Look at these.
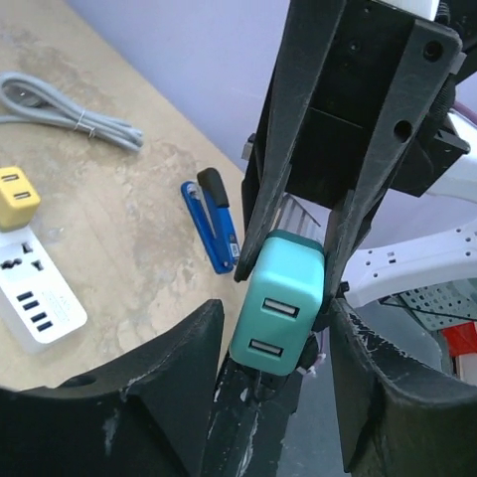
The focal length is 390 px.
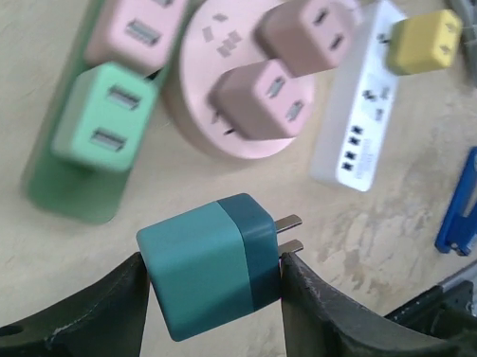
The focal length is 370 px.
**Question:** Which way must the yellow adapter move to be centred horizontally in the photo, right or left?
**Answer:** left

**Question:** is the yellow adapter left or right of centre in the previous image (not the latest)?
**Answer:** left

